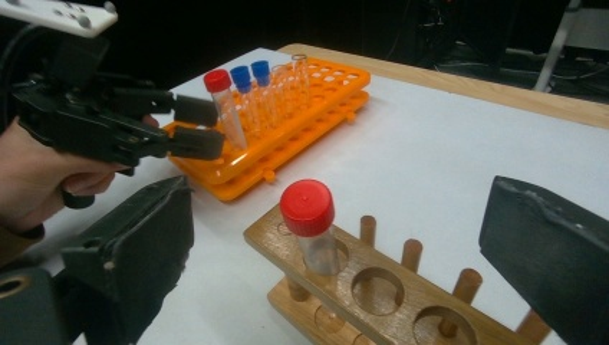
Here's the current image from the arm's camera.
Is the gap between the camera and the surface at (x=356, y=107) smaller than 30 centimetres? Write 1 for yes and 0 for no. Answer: 0
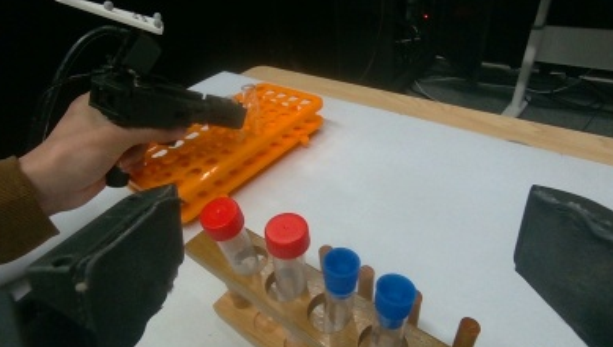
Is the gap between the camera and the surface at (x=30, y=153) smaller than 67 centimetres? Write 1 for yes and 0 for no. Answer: 1
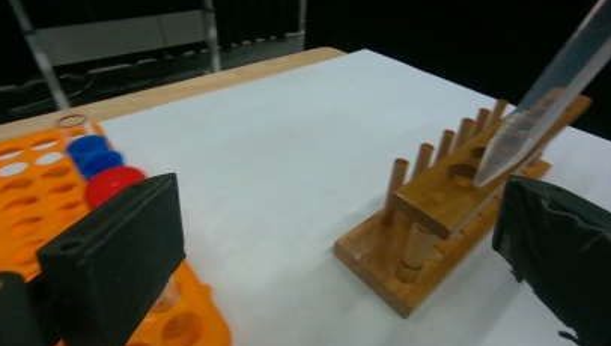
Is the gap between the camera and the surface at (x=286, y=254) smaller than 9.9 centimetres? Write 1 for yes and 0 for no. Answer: 0
